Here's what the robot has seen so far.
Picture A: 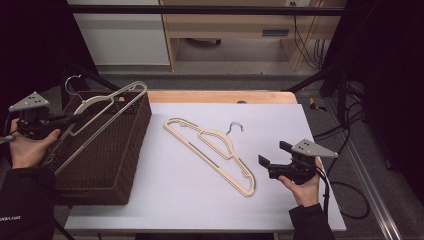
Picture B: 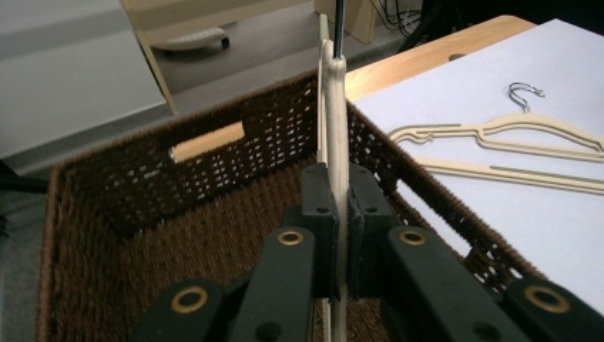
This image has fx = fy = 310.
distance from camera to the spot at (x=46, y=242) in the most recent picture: 20.4 centimeters
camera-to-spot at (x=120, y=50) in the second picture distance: 117.7 centimeters
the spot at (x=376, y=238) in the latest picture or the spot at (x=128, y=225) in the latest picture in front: The spot at (x=376, y=238) in the latest picture
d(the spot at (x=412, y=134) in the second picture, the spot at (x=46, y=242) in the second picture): 40.4 centimeters
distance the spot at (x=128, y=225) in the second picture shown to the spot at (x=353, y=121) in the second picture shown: 26.0 centimeters
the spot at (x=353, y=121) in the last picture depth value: 28.9 centimeters
